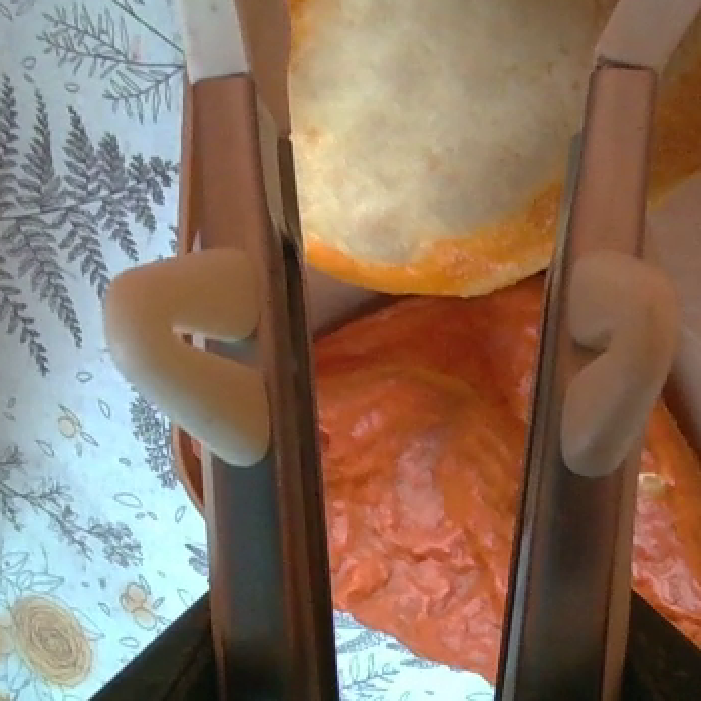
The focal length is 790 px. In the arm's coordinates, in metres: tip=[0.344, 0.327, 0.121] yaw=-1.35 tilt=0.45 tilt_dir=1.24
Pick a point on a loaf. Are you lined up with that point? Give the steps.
Loaf: at (456, 493)
Going straight down, the gripper lands at: (415, 620)
Error right in the image: about -0.016 m, ignoring height (the point only appears right of the landing spot because of the viewpoint)
Error up in the image: about -0.010 m, ignoring height (the point only appears above the landing spot because of the viewpoint)
Image right, in the arm's axes = (cos(yaw), sin(yaw)) = (cos(-1.35), sin(-1.35)) = (0.219, -0.976)
Image up, in the arm's axes = (-sin(yaw), cos(yaw)) = (0.976, 0.219)
Move = error right * image right + error up * image up = -0.016 * (0.219, -0.976) + (-0.010) * (0.976, 0.219) = (-0.013, 0.013) m
Goal = tip + move = (0.344, 0.327) + (-0.013, 0.013) = (0.331, 0.340) m
Distance to move = sqrt((-0.013)^2 + 0.013^2) = 0.018 m
Lined up (within 0.02 m)? 0.018 < 0.02, so yes
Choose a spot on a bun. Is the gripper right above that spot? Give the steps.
Bun: at (456, 91)
Going straight down, the gripper lands at: (415, 620)
Error right in the image: about -0.011 m, ignoring height (the point only appears right of the landing spot because of the viewpoint)
Error up in the image: about 0.066 m
Image right, in the arm's axes = (cos(yaw), sin(yaw)) = (cos(-1.35), sin(-1.35)) = (0.219, -0.976)
Image up, in the arm's axes = (-sin(yaw), cos(yaw)) = (0.976, 0.219)
Move = error right * image right + error up * image up = -0.011 * (0.219, -0.976) + 0.066 * (0.976, 0.219) = (0.062, 0.025) m
Goal = tip + move = (0.344, 0.327) + (0.062, 0.025) = (0.406, 0.352) m
Distance to move = sqrt(0.062^2 + 0.025^2) = 0.067 m
Lined up (within 0.02 m)? 0.067 >= 0.02, so no
